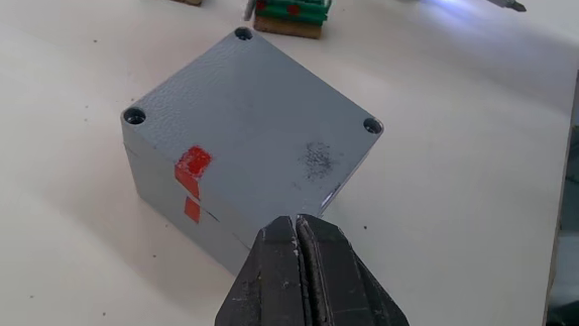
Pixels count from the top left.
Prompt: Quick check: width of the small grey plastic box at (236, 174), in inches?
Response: 3

